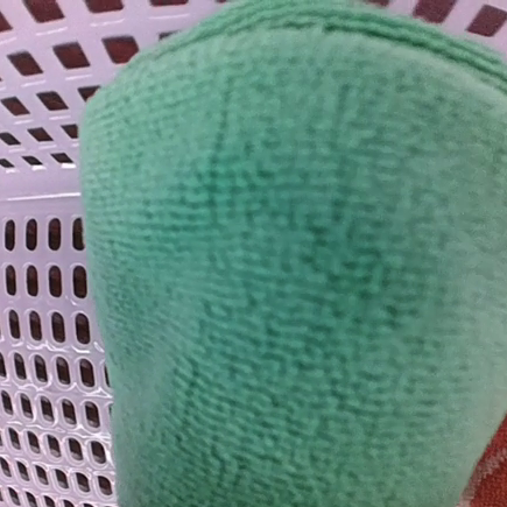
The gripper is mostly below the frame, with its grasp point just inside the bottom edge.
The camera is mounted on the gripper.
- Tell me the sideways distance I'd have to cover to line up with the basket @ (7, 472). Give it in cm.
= left by 12.5
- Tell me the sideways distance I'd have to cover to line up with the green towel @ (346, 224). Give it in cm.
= right by 0.7
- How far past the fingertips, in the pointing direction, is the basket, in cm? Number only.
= 2.5
